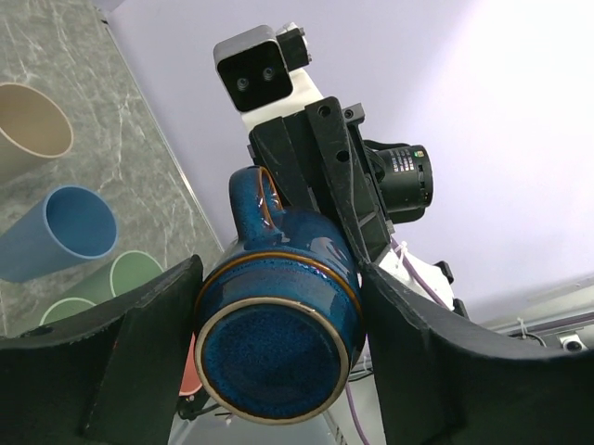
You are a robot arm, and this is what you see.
What's the camera depth reading for pixel 407,402? Roughly is fine. Spell it out.
Answer:
Eighty-three millimetres.
Is pixel 58,250 less than 170 millimetres from the camera?
Answer:
No.
Along the viewing direction, how far away is pixel 492,194? Roughly is fine. Spell it out.
Answer:
Seven hundred sixty-seven millimetres.
